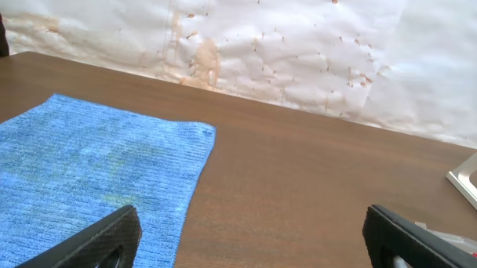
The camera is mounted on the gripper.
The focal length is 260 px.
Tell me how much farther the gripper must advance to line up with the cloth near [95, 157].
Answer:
205 millimetres
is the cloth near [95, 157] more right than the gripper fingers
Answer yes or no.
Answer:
No
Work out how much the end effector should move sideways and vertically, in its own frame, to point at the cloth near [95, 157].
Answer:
Left: 218 millimetres, down: 116 millimetres
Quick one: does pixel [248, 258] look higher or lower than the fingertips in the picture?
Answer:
Lower
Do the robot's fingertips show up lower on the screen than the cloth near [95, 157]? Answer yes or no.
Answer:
Yes
